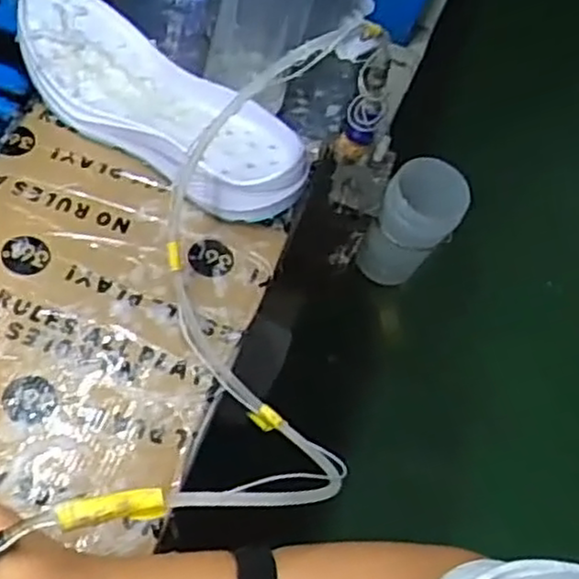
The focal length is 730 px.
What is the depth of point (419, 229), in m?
0.695
